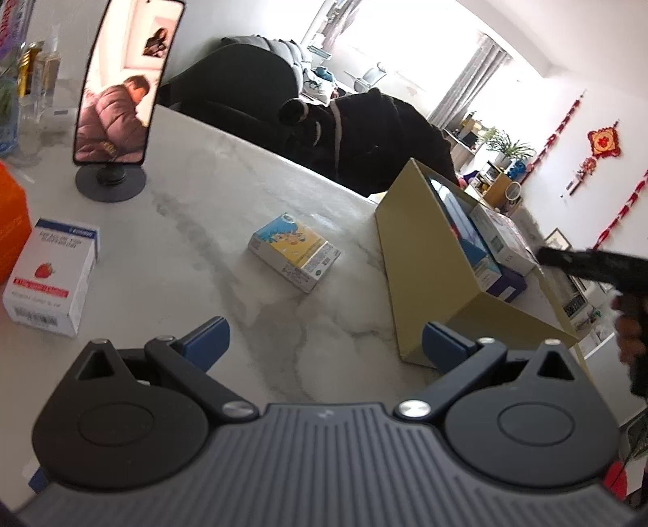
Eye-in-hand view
The width across the cardboard box at x=288, y=246 works out to 7.8 cm.
In this image, the depth of the round stand is roughly 25.3 cm.
The distance from the camera to the cardboard box at x=288, y=246 is 30.2 cm.
